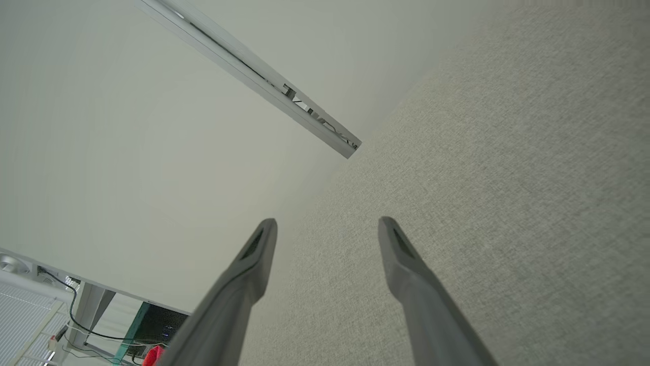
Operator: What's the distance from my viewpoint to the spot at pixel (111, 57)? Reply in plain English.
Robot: I'd say 55.9cm.
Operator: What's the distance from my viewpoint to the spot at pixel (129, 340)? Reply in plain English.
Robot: I'd say 125.3cm.
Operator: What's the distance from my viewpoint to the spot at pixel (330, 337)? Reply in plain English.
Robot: I'd say 23.1cm.
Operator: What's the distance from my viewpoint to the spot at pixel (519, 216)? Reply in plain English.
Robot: I'd say 15.6cm.
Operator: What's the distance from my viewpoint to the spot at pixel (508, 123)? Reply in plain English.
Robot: I'd say 19.6cm.
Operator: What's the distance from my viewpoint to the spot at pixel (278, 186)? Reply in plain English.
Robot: I'd say 77.0cm.
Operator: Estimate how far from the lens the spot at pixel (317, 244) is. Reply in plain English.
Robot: Somewhere near 34.3cm.
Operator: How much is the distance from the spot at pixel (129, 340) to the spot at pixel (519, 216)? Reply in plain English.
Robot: Looks like 172.7cm.
